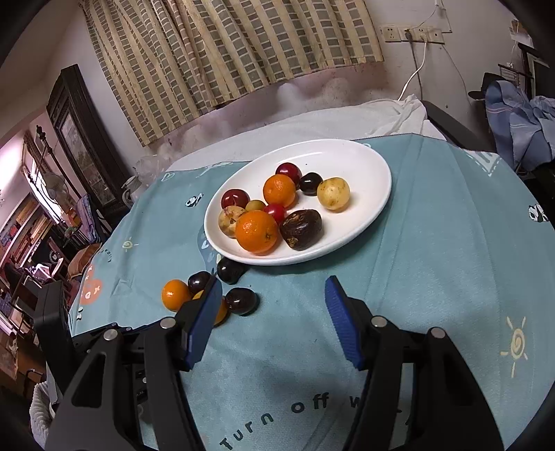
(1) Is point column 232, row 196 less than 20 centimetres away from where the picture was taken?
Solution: nope
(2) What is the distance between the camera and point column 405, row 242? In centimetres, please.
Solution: 17.4 centimetres
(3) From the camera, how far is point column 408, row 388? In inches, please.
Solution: 3.7 inches
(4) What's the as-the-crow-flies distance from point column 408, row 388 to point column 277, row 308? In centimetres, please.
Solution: 13.8 centimetres
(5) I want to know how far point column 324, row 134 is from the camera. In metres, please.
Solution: 0.448 metres
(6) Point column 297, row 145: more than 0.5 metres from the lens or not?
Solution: nope
